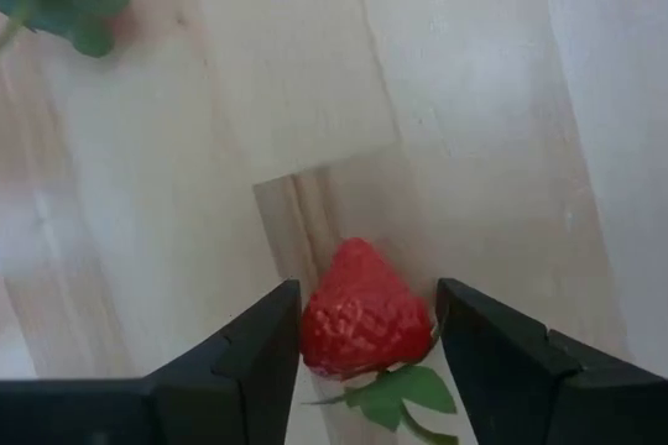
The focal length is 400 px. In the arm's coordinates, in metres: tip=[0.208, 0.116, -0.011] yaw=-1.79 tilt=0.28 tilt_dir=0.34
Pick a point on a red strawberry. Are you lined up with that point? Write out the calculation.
Red strawberry: at (368, 325)
Where the gripper would land: (371, 293)
Error right in the image: about 0.000 m
Error up in the image: about -0.002 m
Image right, in the arm's axes = (cos(yaw), sin(yaw)) = (cos(-1.79), sin(-1.79)) = (-0.217, -0.976)
Image up, in the arm's axes = (-sin(yaw), cos(yaw)) = (0.976, -0.217)
Move = error right * image right + error up * image up = 0.000 * (-0.217, -0.976) + (-0.002) * (0.976, -0.217) = (-0.002, 0.000) m
Goal = tip + move = (0.208, 0.116) + (-0.002, 0.000) = (0.206, 0.116) m
Distance to move = sqrt((-0.002)^2 + 0.000^2) = 0.002 m
Lined up (within 0.02 m)? 0.002 < 0.02, so yes
